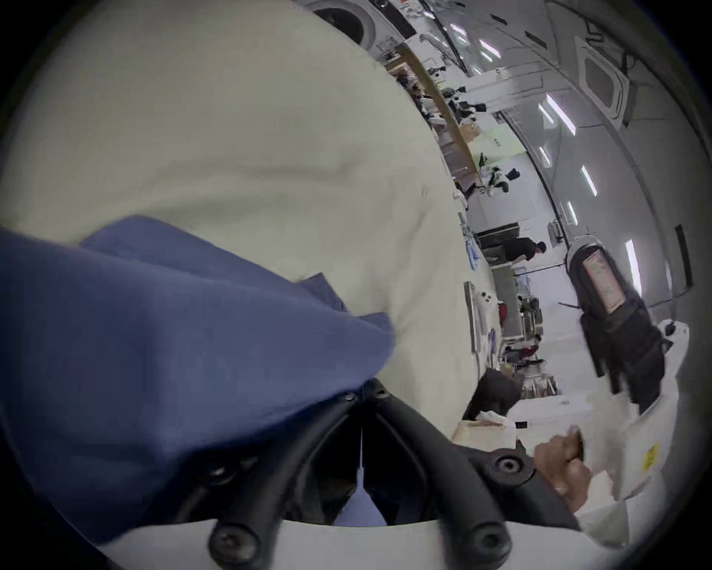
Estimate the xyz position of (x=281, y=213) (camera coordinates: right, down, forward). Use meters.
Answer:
(-0.040, -0.038, 0.104)

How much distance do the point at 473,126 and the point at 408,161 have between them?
238.5 centimetres

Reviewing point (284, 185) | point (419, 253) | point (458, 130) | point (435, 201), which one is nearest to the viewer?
point (284, 185)

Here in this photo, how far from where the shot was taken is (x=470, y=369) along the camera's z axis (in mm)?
363

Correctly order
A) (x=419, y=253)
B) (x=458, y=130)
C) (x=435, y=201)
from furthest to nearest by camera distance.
1. (x=458, y=130)
2. (x=435, y=201)
3. (x=419, y=253)

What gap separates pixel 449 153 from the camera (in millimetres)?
3614

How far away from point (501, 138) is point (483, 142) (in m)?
0.474

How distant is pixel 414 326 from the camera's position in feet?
0.636

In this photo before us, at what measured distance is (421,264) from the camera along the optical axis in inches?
9.40

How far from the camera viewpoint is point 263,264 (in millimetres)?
92

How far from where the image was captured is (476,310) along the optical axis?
1.531 ft

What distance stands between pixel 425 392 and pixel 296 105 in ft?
0.947

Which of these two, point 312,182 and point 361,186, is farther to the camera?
point 361,186

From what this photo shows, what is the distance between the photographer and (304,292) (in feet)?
0.355

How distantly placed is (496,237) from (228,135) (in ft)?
16.565

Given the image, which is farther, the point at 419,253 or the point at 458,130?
the point at 458,130

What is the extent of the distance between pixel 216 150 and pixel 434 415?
0.295 metres

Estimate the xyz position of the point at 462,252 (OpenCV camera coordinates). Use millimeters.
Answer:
(277, -86, 500)

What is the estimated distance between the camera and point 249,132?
9.2 centimetres

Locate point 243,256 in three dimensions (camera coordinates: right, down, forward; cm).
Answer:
(-5.0, -1.3, 8.5)

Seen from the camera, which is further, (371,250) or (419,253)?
(419,253)

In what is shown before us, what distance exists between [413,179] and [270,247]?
28.4 cm

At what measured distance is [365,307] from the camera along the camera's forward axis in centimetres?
14.3
